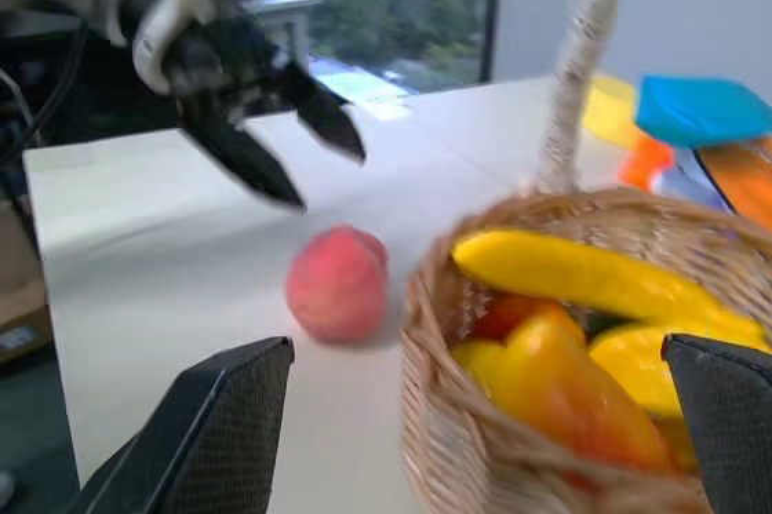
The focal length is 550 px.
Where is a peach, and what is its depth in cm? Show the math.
Pixel: (335, 284)
Edge pixels: (336, 228), (336, 341)
Apparent size = 341 − 228 = 113 px
Real size ≈ 6.9 cm
Depth = focal length × real size / apparent size = 550 × 6.9 / 113 = 33.6 cm
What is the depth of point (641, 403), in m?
0.263
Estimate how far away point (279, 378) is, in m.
0.096
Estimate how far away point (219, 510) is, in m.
0.067
